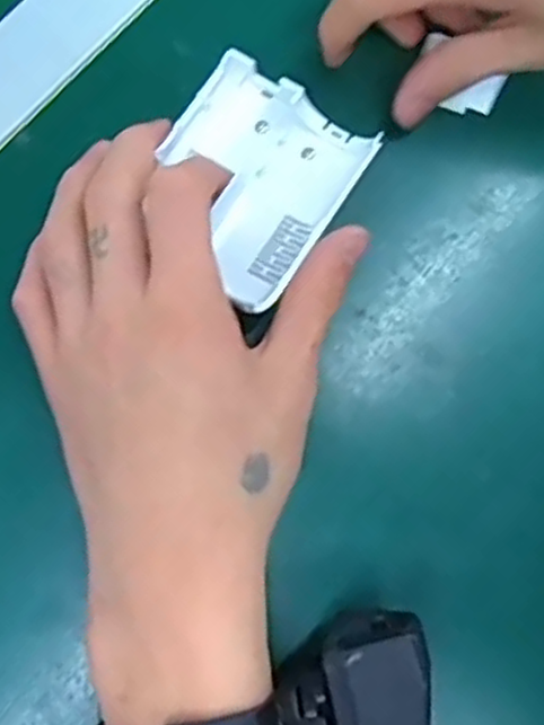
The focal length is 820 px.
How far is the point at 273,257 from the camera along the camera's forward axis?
0.977 ft

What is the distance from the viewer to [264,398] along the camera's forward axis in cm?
26.2

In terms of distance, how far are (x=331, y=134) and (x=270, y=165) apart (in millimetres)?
26

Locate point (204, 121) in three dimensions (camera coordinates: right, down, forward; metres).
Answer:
(-0.026, -0.092, 0.300)

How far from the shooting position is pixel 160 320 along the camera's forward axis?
24.9 centimetres

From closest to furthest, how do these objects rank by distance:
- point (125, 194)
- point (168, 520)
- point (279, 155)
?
1. point (168, 520)
2. point (125, 194)
3. point (279, 155)

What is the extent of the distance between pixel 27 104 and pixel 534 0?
0.19m

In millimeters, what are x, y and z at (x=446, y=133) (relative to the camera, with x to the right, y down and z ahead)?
(69, -93, 325)

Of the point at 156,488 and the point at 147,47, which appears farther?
the point at 147,47

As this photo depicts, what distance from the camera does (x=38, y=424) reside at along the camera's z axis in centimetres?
30.1

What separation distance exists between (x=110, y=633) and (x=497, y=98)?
241 mm

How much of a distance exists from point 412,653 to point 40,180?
0.708ft

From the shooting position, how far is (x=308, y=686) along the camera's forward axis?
0.26 meters

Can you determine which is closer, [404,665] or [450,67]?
[404,665]

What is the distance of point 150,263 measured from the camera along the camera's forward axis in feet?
0.84

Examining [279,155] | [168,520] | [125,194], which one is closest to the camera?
[168,520]

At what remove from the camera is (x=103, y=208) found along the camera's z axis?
26.9 centimetres

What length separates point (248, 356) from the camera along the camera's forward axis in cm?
26.2

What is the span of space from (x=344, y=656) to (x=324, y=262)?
4.84 inches

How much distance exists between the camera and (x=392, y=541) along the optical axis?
30.0cm

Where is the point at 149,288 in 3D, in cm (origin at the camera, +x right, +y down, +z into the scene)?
(-3.9, -2.4, 25.3)

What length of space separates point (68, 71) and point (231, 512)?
7.53 inches
